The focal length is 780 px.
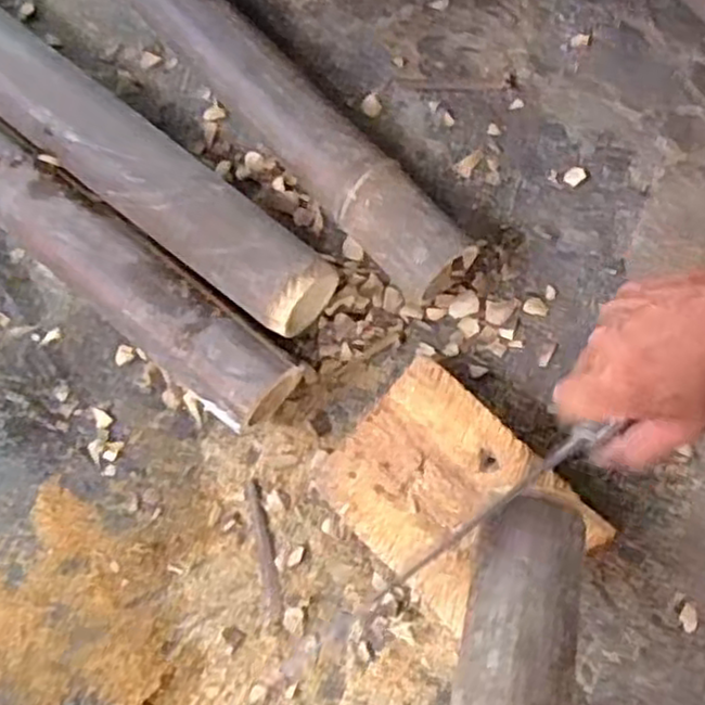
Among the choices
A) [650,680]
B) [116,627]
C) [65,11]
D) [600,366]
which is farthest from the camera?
[65,11]

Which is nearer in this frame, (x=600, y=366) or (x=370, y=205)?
(x=600, y=366)

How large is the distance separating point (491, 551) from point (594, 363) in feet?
0.377

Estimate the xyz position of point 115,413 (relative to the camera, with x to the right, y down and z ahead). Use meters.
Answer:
(-0.164, 0.041, 0.587)

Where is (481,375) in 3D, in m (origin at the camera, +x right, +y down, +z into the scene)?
(0.094, 0.016, 0.555)

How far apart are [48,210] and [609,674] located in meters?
0.481

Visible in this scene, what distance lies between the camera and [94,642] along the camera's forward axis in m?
0.559

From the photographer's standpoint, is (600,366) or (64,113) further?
(64,113)

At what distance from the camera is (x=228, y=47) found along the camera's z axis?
0.564 metres

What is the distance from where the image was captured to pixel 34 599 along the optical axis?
0.567 m

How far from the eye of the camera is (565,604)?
16.14 inches

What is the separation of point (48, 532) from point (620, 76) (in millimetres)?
532

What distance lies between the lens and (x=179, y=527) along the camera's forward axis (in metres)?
0.567

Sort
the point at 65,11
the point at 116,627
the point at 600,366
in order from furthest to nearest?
1. the point at 65,11
2. the point at 116,627
3. the point at 600,366

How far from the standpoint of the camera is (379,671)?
1.731 feet

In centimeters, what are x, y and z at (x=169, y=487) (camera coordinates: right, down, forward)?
(-12.2, 9.1, 57.2)

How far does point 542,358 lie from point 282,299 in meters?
0.187

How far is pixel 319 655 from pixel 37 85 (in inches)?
17.33

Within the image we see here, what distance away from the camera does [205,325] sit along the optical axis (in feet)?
1.737

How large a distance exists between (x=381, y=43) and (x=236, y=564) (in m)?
0.406

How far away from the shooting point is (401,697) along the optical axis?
528 mm

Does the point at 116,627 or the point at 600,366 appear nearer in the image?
the point at 600,366

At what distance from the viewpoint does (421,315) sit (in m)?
0.566
